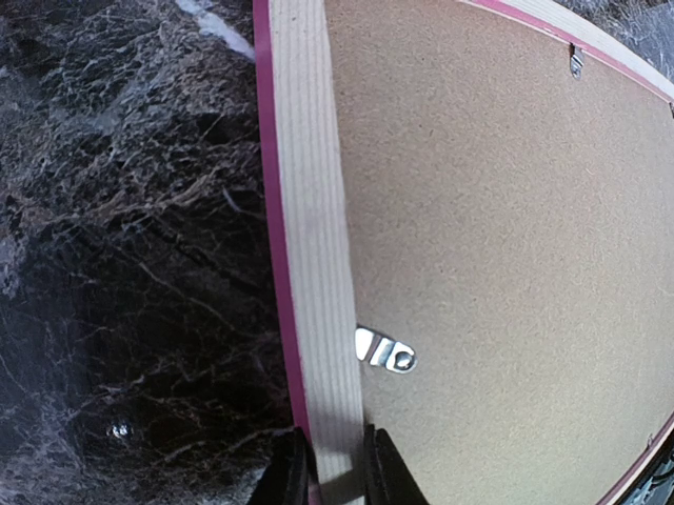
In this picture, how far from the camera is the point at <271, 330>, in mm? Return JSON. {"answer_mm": 95}
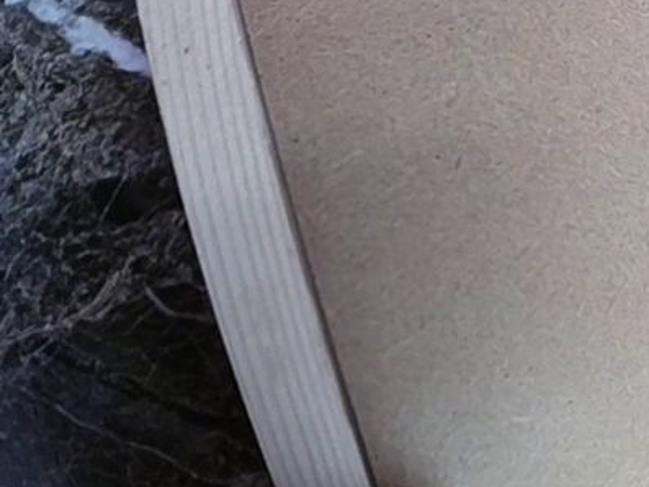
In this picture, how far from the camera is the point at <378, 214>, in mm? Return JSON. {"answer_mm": 100}
